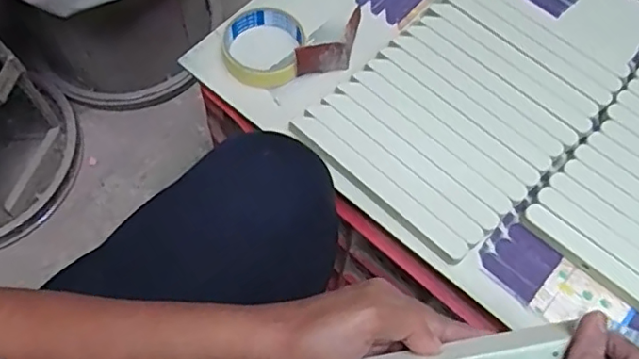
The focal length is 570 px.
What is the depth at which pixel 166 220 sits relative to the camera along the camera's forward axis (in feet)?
1.396

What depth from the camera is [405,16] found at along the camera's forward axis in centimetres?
60.6

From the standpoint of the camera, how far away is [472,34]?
0.587 meters

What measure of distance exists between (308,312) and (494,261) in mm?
256

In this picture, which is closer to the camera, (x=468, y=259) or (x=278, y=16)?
(x=468, y=259)

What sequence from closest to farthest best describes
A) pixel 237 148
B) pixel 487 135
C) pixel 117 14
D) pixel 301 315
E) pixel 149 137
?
1. pixel 301 315
2. pixel 237 148
3. pixel 487 135
4. pixel 117 14
5. pixel 149 137

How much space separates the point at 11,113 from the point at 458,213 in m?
0.588

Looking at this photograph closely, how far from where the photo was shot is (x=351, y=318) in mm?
288

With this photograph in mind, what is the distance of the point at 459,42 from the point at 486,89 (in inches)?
2.33

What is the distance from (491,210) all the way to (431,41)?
0.620 ft

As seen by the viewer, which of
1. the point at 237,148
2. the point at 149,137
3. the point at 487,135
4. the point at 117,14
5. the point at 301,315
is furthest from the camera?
the point at 149,137

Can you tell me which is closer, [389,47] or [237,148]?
[237,148]

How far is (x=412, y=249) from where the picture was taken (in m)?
0.503

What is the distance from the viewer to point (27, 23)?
864mm

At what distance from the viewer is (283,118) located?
0.548 meters

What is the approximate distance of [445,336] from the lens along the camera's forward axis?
324 mm

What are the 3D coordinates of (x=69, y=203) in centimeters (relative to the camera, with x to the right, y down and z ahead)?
(-36.1, 3.5, 81.5)

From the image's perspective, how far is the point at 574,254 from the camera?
493 mm

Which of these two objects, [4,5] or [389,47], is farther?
[4,5]

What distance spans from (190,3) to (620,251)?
719 mm

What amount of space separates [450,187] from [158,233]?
25.9 cm

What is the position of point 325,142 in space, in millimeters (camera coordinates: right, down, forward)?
(6, -35, 536)

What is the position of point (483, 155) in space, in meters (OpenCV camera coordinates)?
(0.153, -0.023, 0.532)
